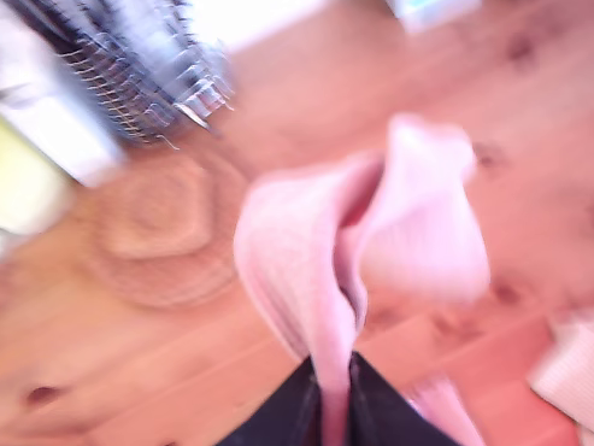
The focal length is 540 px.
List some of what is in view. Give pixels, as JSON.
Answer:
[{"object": "rose-pink sock", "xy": [370, 245]}]

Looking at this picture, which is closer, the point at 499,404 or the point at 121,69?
the point at 499,404

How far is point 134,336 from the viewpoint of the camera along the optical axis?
0.565m

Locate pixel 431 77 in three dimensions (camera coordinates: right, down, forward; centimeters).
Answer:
(15.3, -16.4, 62.3)

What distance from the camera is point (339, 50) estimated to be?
670 millimetres

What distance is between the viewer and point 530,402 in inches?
17.94

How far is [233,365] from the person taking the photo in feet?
1.732

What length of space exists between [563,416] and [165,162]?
0.452 m

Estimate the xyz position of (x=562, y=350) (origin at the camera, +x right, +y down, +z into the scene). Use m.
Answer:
(0.227, 0.109, 0.455)

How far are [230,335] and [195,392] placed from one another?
0.063 metres

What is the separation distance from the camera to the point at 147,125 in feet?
2.121

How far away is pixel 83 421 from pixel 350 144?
396mm

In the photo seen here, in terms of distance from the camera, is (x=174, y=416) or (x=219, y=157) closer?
(x=174, y=416)

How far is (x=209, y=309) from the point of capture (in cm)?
56.0

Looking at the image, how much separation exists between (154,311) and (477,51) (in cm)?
45.9

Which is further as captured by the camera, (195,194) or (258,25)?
(258,25)

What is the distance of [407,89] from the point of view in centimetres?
62.4

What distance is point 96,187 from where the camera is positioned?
0.623m
